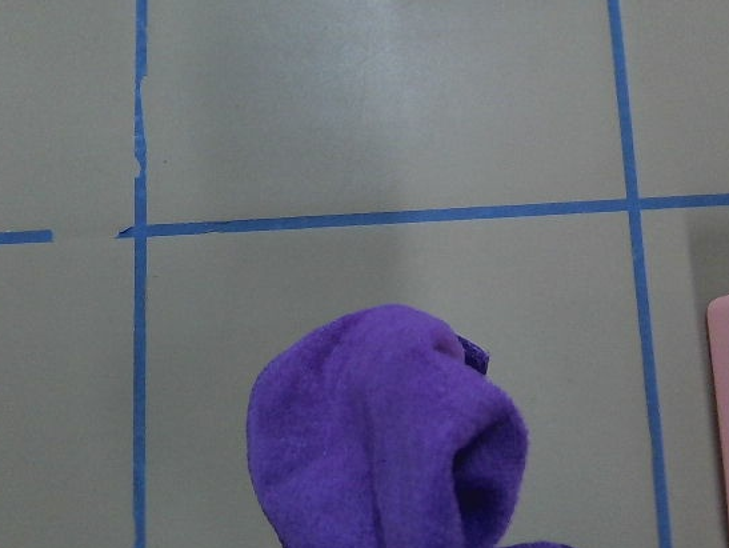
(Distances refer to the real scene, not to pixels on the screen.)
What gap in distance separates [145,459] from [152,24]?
359mm

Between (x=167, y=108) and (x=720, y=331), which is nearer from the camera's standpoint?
(x=720, y=331)

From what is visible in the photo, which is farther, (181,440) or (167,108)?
(167,108)

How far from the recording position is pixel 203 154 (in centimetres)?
51.0

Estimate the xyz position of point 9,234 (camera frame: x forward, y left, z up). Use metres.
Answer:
(0.503, 0.289, 0.033)

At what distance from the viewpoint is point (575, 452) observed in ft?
1.573

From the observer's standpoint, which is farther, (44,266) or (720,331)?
(44,266)

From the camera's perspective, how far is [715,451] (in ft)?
1.570

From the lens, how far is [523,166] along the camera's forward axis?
0.507 metres

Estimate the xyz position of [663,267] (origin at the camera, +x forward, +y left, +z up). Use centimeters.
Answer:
(49.6, -24.1, 0.5)

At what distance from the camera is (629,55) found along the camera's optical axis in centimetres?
51.8

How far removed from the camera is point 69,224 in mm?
504

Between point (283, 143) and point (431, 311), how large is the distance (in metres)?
0.184

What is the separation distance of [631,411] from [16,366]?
487 mm

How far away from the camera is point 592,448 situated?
48.0 cm

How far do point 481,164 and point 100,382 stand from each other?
0.353 metres

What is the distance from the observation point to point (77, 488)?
0.478 m
